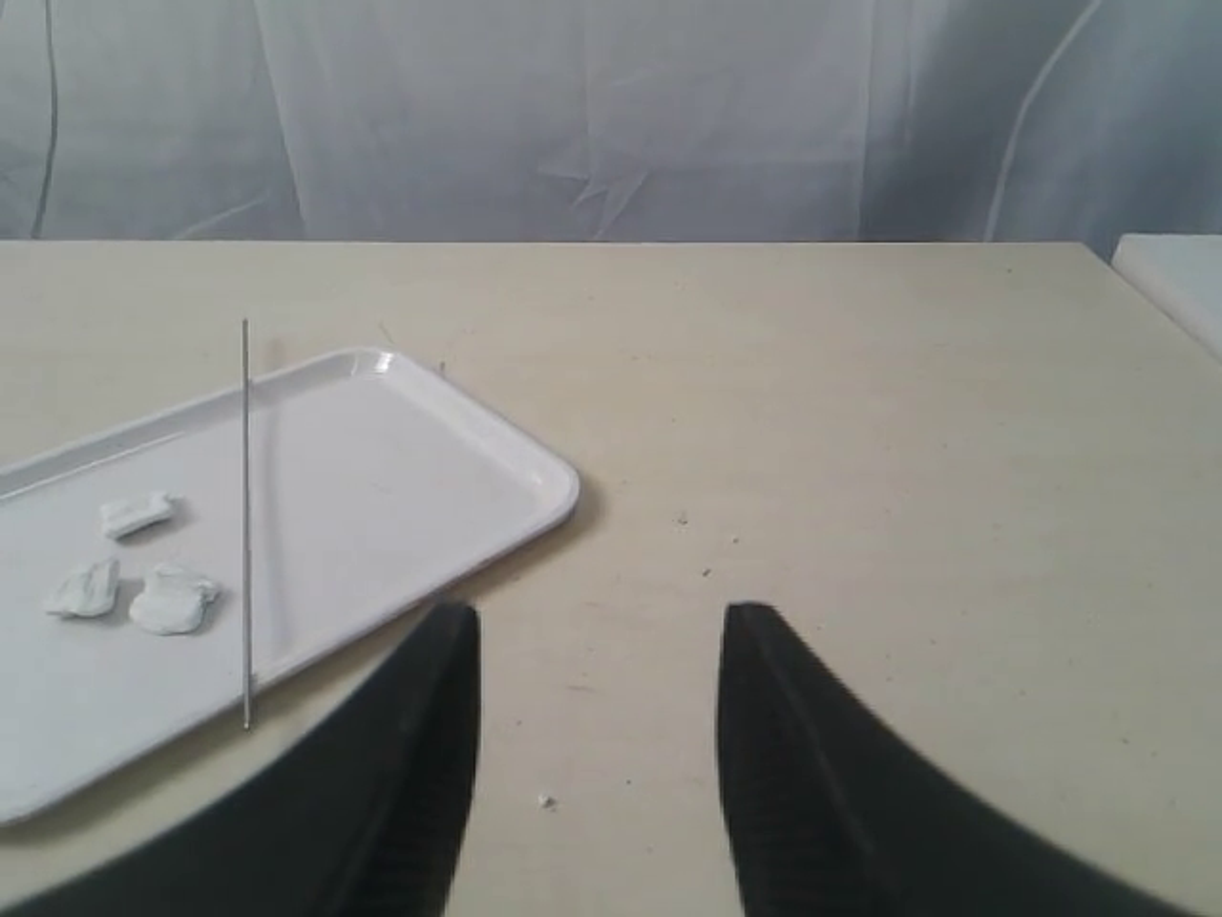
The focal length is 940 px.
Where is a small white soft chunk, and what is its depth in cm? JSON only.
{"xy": [176, 597], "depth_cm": 36.2}
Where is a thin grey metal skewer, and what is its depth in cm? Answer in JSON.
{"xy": [249, 677], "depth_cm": 32.9}
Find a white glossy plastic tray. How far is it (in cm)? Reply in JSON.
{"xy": [392, 486], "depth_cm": 43.2}
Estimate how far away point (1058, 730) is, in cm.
32.0
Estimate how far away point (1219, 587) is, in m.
0.378
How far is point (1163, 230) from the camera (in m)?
0.759
